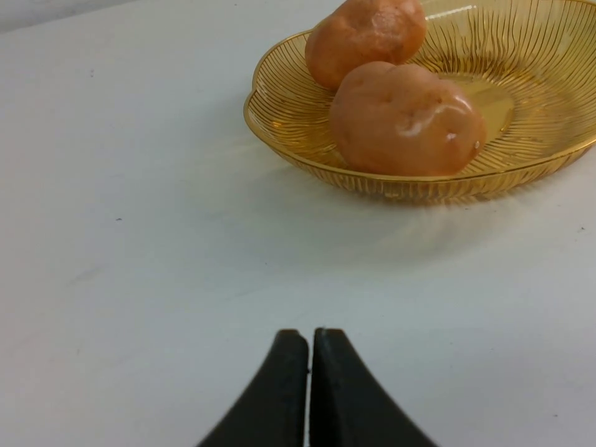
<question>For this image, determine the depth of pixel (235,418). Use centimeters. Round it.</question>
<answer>8 cm</answer>
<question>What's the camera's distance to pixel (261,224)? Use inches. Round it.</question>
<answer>14 in</answer>
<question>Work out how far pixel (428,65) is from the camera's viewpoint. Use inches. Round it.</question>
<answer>16 in</answer>
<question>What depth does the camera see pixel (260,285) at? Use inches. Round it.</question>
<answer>12 in</answer>
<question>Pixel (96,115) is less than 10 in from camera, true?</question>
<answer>Nope</answer>
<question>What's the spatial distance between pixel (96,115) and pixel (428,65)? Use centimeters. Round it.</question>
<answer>28 cm</answer>
